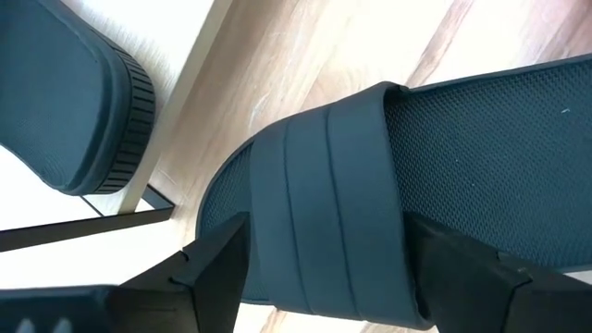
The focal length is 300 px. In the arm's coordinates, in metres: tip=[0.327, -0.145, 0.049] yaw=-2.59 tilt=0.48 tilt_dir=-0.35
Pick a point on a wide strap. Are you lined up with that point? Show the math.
Wide strap: pixel (327, 214)
Where the gripper would land: (326, 221)
Offset right in the picture ~ 0.001 m
Offset up in the picture ~ 0.003 m
Picture right, in the arm's axes = (cos(yaw), sin(yaw)) = (cos(-2.59), sin(-2.59)) = (-0.852, -0.524)
Picture up, in the arm's axes = (-sin(yaw), cos(yaw)) = (0.524, -0.852)
Move = offset right * picture right + offset up * picture up = 0.001 * (-0.852, -0.524) + 0.003 * (0.524, -0.852) = (0.001, -0.003) m
New position = tip + move = (0.327, -0.145) + (0.001, -0.003) = (0.328, -0.148) m
Distance to move = sqrt(0.001**2 + (-0.003)**2) = 0.003 m
Lined up (within 0.02 m)? 0.003 < 0.02, so yes
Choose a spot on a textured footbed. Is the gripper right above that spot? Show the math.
Textured footbed: pixel (490, 132)
Where the gripper would land: (326, 221)
Offset right in the picture ~ 0.062 m
Offset up in the picture ~ 0.034 m
Picture right, in the arm's axes = (cos(yaw), sin(yaw)) = (cos(-2.59), sin(-2.59)) = (-0.852, -0.524)
Picture up, in the arm's axes = (-sin(yaw), cos(yaw)) = (0.524, -0.852)
Move = offset right * picture right + offset up * picture up = 0.062 * (-0.852, -0.524) + 0.034 * (0.524, -0.852) = (-0.035, -0.061) m
New position = tip + move = (0.327, -0.145) + (-0.035, -0.061) = (0.292, -0.206) m
Distance to move = sqrt((-0.035)**2 + (-0.061)**2) = 0.070 m
Lined up (within 0.02 m)? 0.070 >= 0.02, so no
